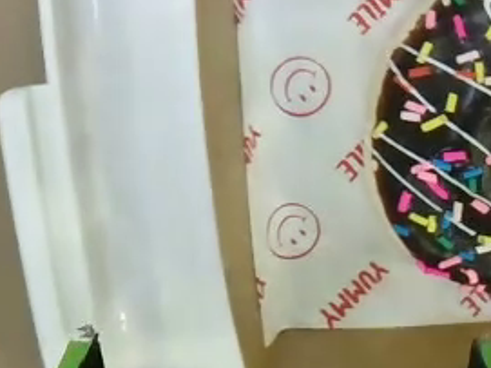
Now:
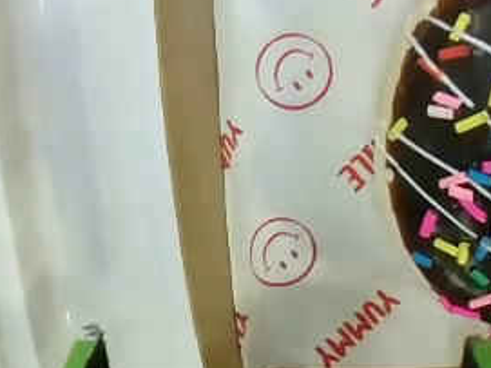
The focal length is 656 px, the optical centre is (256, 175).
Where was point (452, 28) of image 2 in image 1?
[418, 53]
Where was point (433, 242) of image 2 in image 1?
[409, 215]
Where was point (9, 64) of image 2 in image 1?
[75, 83]
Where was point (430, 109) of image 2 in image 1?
[402, 114]
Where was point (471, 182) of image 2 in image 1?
[435, 168]
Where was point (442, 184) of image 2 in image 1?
[413, 170]
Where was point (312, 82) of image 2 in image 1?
[315, 95]
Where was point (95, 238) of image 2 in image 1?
[142, 222]
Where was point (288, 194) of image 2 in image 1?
[298, 184]
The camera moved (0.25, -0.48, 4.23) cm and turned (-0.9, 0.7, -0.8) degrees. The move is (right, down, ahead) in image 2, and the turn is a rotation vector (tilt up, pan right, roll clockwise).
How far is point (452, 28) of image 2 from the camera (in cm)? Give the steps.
Same point in image 1: (418, 53)
Lens distortion: too large to triangulate
Depth ≈ 11.8 cm
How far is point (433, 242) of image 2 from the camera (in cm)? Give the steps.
Same point in image 1: (409, 215)
Lens distortion: too large to triangulate
Depth ≈ 12.8 cm
